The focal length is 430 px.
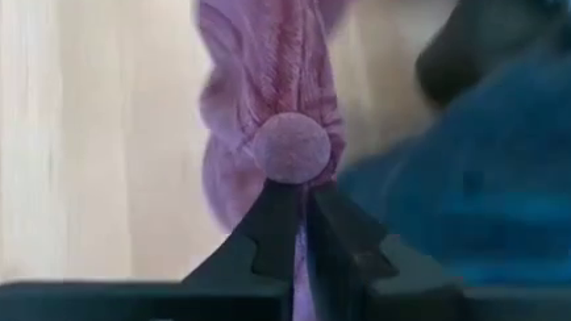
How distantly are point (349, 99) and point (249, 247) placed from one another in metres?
0.357

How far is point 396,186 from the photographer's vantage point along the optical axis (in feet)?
0.942

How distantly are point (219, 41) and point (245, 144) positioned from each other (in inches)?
1.37

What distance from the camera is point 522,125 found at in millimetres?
245

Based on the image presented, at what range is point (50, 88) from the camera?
13.01 inches

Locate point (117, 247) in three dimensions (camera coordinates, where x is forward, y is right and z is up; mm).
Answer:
(324, -130, -67)

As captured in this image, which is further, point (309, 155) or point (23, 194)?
point (23, 194)

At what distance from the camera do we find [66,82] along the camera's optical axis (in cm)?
33.5

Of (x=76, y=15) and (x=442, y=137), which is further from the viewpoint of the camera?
(x=76, y=15)

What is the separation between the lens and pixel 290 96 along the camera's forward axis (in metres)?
0.115

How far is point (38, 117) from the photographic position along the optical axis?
1.060 ft

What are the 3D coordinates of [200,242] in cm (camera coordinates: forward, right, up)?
(34.5, -6.9, -6.6)

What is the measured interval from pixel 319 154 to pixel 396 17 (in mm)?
386

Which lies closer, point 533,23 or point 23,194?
point 23,194

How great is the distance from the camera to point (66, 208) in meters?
0.317

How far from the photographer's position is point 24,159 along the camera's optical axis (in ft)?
1.029

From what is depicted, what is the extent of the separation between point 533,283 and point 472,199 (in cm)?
5.0

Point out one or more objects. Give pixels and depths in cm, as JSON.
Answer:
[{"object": "round top button", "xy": [291, 148], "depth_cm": 10.4}]
